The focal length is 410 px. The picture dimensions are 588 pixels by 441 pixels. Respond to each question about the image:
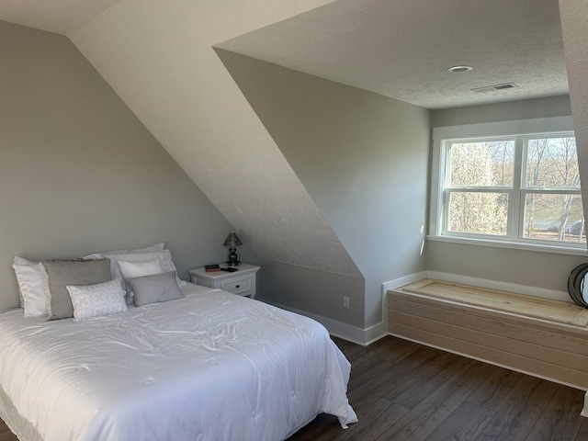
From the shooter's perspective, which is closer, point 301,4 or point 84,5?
point 301,4

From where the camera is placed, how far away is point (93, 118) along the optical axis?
10.8ft

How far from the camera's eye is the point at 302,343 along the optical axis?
7.88ft

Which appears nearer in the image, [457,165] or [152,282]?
[152,282]

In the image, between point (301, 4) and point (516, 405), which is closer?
point (301, 4)

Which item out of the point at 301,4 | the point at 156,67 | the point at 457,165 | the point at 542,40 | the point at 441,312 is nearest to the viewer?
the point at 301,4

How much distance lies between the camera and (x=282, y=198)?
11.1 feet

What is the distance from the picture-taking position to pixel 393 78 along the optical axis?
3070mm

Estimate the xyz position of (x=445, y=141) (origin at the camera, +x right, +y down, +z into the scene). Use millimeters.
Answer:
(1653, -859, 4449)

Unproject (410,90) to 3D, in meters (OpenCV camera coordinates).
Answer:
(0.99, -1.11, 3.46)

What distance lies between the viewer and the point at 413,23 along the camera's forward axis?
2002 millimetres

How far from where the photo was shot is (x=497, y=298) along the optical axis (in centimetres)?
380

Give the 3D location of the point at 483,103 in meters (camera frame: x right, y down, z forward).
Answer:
(1.89, -1.17, 4.05)

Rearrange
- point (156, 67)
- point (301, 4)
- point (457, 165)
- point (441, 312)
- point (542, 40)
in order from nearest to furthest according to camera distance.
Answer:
1. point (301, 4)
2. point (542, 40)
3. point (156, 67)
4. point (441, 312)
5. point (457, 165)

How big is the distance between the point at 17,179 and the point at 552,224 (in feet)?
14.9

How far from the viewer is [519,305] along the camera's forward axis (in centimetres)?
355

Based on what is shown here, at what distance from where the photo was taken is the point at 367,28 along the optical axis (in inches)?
81.6

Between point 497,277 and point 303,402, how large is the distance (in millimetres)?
2709

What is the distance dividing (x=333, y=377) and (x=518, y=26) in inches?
85.9

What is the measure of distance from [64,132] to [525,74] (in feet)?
11.4

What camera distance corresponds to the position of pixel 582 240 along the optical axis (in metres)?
3.69

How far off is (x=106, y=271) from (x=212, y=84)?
1557 millimetres

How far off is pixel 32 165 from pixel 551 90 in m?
4.21
